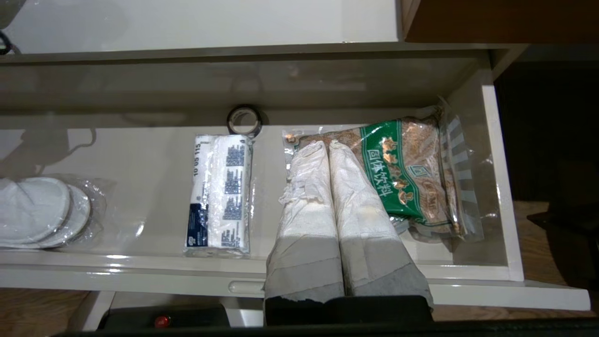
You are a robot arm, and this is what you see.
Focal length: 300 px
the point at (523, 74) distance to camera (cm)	95.8
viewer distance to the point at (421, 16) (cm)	29.3
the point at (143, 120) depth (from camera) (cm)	56.1
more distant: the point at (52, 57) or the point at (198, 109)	point at (198, 109)
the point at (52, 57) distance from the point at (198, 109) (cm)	21.7
